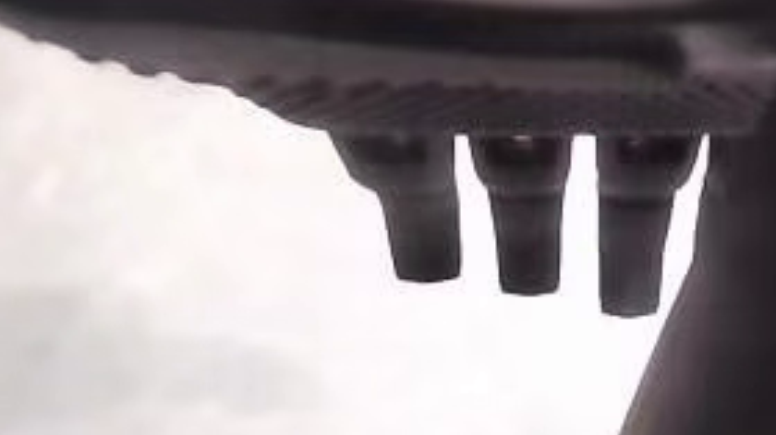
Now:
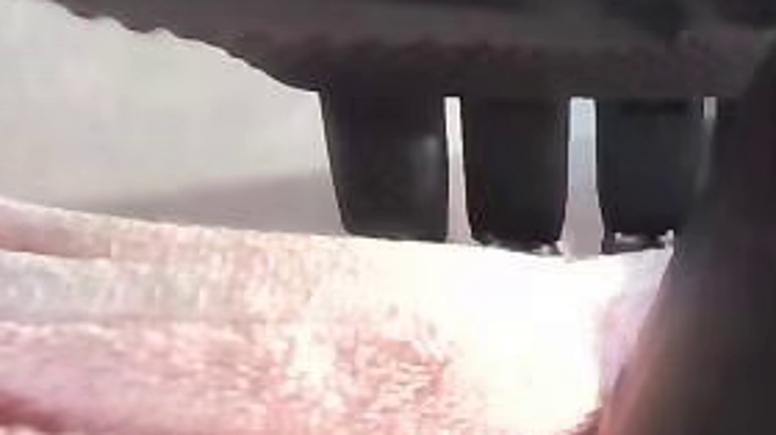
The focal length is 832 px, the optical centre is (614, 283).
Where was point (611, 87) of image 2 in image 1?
on the gripper
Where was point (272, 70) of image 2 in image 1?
moved
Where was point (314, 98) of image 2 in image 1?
moved
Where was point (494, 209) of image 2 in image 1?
on the gripper
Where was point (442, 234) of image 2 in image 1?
moved
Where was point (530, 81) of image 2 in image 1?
on the gripper
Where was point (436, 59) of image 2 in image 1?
on the gripper
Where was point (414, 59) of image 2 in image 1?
on the gripper
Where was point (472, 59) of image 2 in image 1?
on the gripper
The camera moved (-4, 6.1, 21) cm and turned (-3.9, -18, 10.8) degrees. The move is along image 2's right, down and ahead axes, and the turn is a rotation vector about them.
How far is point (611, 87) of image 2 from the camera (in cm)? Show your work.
Match in image 1: it moves with the camera, so can't triangulate
Depth by eye ≈ 8.1 cm
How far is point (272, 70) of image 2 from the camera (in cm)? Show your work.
Match in image 1: it moved, so can't triangulate
Depth by eye ≈ 5.8 cm
